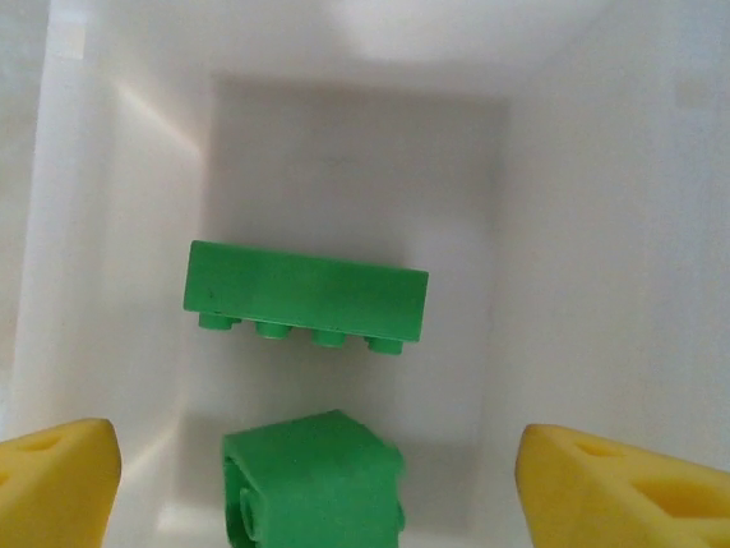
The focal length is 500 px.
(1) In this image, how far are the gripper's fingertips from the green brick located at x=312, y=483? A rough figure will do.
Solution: 3 centimetres
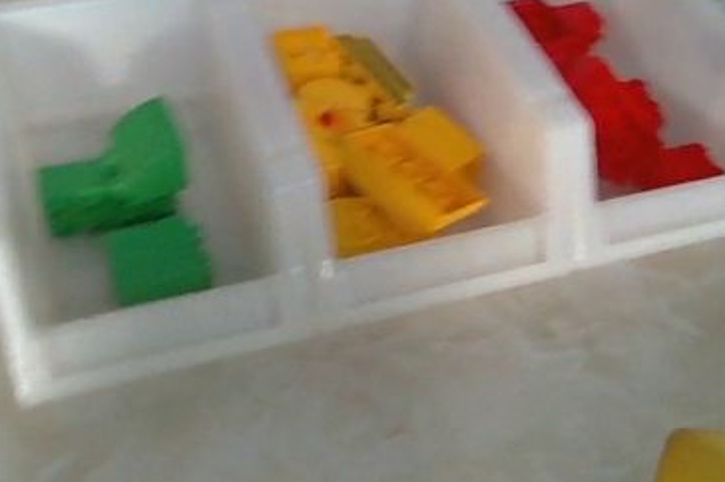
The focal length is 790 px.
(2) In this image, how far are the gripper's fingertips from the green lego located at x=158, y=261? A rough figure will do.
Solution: 25 centimetres
